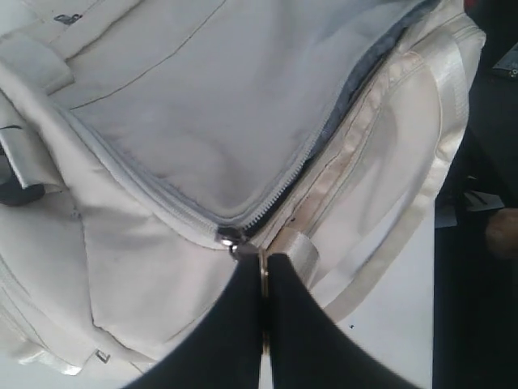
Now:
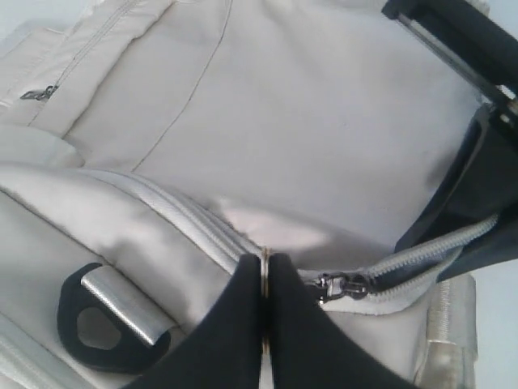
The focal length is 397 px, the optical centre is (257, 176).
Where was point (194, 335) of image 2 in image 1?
on the gripper
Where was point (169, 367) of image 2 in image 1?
on the gripper
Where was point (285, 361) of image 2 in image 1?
on the gripper
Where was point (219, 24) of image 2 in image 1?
out of view
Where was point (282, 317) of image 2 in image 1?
on the gripper
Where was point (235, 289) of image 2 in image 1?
on the gripper
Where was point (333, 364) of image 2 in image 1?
on the gripper
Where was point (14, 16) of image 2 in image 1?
out of view
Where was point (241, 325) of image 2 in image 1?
on the gripper
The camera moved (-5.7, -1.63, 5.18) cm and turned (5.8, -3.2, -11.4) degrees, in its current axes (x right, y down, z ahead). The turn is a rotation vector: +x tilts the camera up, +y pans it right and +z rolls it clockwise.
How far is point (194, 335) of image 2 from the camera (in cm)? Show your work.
In image 1: it moves with the camera, so can't triangulate
Depth by eye ≈ 7.5 cm
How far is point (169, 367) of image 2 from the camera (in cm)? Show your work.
In image 1: it moves with the camera, so can't triangulate
Depth by eye ≈ 6.5 cm
